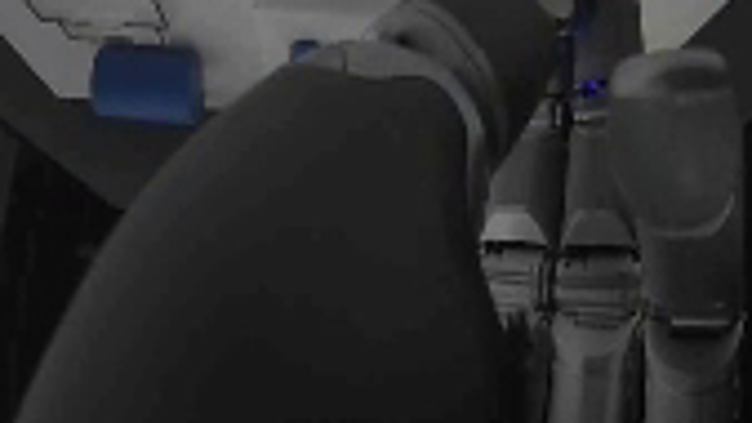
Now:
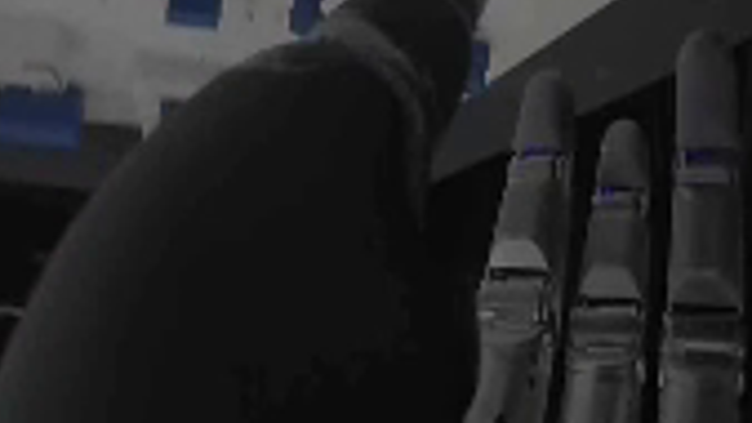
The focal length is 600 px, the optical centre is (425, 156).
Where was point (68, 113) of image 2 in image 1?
[180, 82]
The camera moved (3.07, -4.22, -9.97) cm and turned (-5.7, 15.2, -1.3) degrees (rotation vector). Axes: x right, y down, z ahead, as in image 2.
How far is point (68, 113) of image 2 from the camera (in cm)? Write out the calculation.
In image 1: (180, 82)
Lens distortion: too large to triangulate
Depth by eye ~ 35.0 cm
